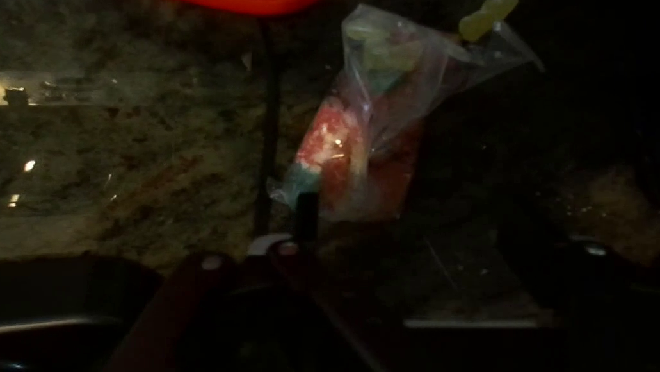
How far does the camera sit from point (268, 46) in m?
0.21

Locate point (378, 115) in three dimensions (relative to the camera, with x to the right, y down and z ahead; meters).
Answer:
(0.022, -0.032, 0.211)

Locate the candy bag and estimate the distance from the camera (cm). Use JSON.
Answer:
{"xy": [383, 111], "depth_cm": 21.0}

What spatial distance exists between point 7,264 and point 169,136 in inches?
4.31

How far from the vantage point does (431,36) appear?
0.645 ft

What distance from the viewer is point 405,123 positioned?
218mm

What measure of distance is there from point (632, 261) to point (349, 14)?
0.32 m

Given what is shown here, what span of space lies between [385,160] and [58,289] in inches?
6.83

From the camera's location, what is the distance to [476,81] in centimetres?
25.0

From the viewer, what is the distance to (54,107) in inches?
8.06

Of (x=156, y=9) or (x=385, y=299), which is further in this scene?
(x=385, y=299)

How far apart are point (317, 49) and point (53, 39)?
11.2 cm

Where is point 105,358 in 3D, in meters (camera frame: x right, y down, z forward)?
(-0.112, 0.086, 0.236)

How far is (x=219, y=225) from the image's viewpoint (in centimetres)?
26.1

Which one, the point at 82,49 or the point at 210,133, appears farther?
the point at 210,133

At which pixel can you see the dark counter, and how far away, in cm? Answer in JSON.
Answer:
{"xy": [178, 148], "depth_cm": 23.0}

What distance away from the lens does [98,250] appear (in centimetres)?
25.1

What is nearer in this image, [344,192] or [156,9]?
[156,9]

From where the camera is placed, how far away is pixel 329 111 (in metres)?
0.22
